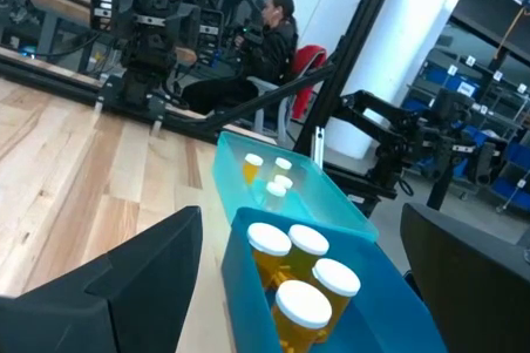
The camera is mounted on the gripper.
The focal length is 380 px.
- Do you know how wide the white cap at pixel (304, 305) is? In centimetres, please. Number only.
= 4.4
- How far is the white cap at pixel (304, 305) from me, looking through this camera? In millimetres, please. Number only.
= 295
